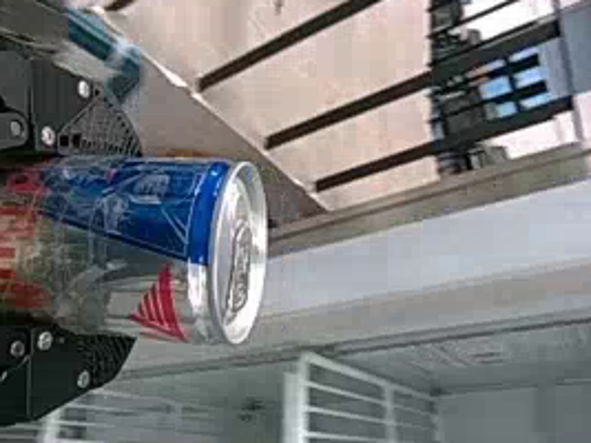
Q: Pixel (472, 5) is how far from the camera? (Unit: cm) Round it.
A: 491 centimeters
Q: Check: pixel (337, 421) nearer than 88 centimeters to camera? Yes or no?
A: yes
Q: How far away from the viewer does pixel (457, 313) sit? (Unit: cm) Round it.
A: 29 centimeters
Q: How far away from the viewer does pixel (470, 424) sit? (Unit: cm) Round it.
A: 57 centimeters
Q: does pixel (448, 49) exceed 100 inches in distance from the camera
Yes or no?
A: yes
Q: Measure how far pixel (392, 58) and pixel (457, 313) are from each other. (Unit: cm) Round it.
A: 285 centimeters
